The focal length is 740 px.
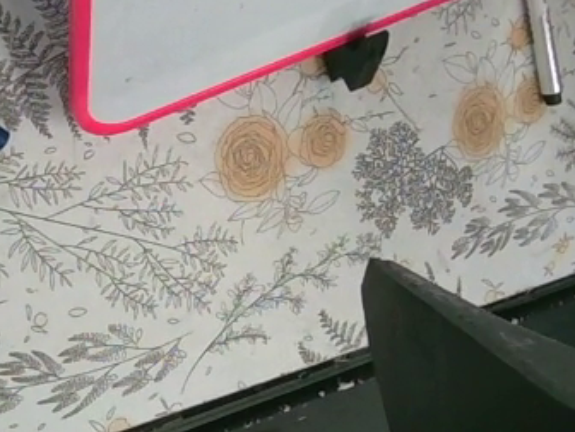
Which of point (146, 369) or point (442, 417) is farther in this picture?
point (146, 369)

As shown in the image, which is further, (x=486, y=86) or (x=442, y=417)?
(x=486, y=86)

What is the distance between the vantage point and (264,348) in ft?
1.215

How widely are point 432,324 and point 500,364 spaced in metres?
0.021

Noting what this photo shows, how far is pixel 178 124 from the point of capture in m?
0.321

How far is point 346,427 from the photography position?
1.344ft

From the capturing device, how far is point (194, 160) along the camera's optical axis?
329 millimetres

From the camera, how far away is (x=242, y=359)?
1.194ft

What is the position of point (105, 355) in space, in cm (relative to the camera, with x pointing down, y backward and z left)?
(6.2, -32.1, 8.1)

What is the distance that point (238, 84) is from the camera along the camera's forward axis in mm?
309

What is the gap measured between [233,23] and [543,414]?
21.1 cm

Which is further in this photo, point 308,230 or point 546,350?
point 308,230

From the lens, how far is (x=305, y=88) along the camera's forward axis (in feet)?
1.168

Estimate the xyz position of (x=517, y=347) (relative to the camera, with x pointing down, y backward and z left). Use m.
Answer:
(0.017, -0.104, -0.029)

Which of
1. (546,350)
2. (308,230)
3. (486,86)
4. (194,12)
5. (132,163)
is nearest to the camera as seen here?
(546,350)

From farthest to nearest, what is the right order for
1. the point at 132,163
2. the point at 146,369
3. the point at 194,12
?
the point at 146,369 > the point at 132,163 > the point at 194,12

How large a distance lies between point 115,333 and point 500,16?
26.8cm

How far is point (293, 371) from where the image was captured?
0.384 meters

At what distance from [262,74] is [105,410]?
164mm

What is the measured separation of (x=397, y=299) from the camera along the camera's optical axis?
135 millimetres

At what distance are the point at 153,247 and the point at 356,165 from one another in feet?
0.384

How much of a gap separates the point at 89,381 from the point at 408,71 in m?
0.220

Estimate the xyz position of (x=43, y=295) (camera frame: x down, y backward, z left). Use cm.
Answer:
(3.4, -29.9, 10.3)
